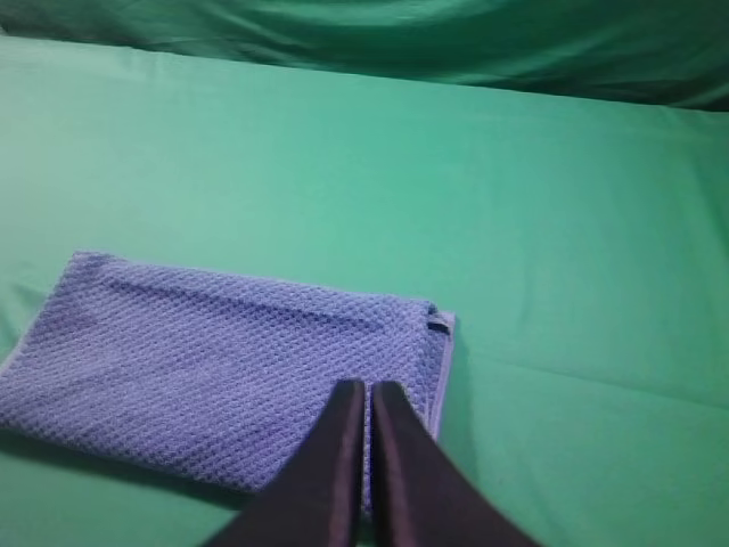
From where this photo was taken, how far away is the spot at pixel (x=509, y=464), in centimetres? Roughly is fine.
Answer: about 47 centimetres
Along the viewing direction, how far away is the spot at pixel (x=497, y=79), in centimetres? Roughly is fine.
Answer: about 73 centimetres
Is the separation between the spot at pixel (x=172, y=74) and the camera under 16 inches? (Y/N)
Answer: N
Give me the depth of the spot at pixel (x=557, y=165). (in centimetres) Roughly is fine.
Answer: about 63 centimetres
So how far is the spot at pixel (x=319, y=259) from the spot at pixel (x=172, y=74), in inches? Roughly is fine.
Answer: about 15 inches
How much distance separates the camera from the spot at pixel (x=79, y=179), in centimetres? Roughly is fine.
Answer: about 69 centimetres
